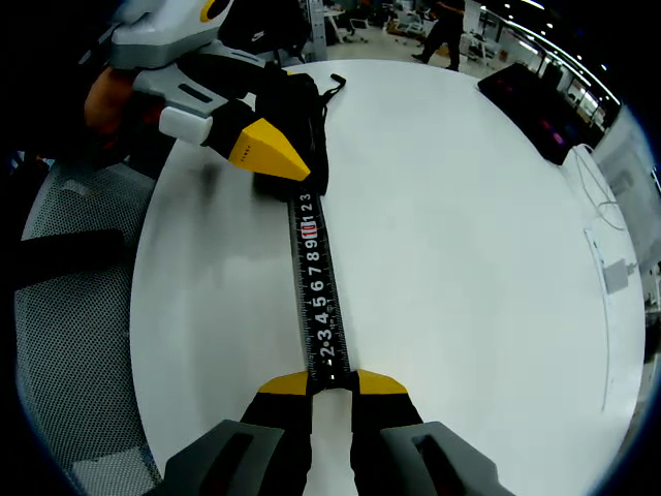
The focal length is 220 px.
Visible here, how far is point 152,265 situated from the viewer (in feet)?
0.534

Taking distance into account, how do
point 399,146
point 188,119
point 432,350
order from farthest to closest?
point 399,146 > point 432,350 > point 188,119

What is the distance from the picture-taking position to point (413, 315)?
0.136m

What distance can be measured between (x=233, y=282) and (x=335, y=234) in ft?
0.273

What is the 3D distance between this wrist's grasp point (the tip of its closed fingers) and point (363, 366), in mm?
15

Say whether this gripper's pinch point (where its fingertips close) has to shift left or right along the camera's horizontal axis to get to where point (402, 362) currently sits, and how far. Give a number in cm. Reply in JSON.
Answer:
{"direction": "right", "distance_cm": 4.1}

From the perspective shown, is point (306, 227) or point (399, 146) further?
point (399, 146)

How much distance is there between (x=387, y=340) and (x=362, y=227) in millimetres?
81

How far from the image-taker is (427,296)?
139 millimetres

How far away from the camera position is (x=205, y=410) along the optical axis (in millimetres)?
117

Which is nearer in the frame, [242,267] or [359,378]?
[359,378]

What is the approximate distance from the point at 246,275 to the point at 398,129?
0.210 meters

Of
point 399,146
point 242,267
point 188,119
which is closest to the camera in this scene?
point 188,119

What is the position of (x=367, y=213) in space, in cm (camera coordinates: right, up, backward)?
(2.6, 3.9, -16.3)

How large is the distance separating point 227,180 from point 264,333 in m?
0.151

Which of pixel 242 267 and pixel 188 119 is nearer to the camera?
pixel 188 119

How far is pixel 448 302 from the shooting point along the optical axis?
0.449 ft

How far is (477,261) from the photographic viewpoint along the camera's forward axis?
0.477 feet

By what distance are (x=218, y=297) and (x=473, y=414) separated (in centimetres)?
21.0

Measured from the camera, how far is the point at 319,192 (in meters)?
0.159

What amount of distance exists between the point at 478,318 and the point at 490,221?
0.292 feet

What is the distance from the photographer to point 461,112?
21.9cm

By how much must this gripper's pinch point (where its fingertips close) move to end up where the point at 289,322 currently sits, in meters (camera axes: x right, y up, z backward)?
(-0.032, 0.023, -0.013)

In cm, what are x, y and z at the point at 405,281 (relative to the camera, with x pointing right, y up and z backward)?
(5.0, -1.2, -14.4)

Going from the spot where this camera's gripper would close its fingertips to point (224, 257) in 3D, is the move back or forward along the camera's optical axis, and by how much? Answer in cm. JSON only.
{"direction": "forward", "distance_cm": 3.3}

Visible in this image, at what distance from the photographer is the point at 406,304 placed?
5.45 inches

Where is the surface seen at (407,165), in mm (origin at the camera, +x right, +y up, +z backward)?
(69, 91, -179)
